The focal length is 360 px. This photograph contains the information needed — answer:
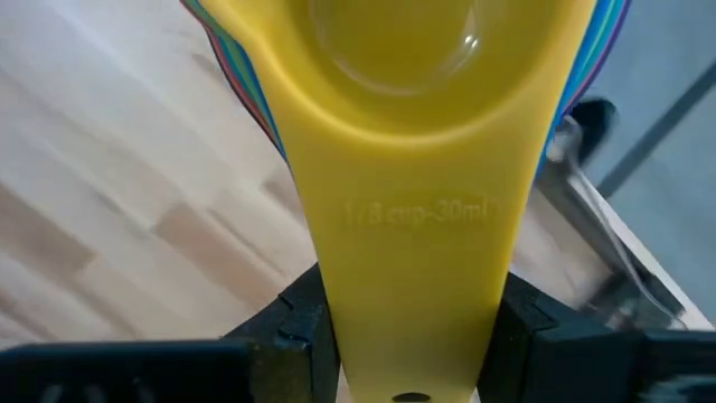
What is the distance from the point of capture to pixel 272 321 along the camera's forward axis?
63 millimetres

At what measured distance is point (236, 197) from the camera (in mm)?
323

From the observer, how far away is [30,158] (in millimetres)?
294

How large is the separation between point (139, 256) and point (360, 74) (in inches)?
12.95

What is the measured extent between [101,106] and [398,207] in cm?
33.3

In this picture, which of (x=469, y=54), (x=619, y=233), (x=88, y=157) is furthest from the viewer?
(x=619, y=233)

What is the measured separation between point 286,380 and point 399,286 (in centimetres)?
3.0

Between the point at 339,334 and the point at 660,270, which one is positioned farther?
the point at 660,270

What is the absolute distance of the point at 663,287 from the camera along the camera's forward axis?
0.387 meters

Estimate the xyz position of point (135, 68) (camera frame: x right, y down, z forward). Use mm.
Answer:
(-189, -110, 297)

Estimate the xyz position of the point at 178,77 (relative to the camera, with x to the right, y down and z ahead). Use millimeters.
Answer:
(-156, -105, 303)

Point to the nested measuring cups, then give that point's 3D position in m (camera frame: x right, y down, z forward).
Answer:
[408,67], at (0.008, -0.023, 0.061)

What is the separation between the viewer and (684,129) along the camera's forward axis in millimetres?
578

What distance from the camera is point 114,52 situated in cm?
29.3

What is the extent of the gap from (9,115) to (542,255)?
0.492 m

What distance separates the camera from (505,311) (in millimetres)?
70

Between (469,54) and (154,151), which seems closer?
(469,54)

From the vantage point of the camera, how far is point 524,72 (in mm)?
55
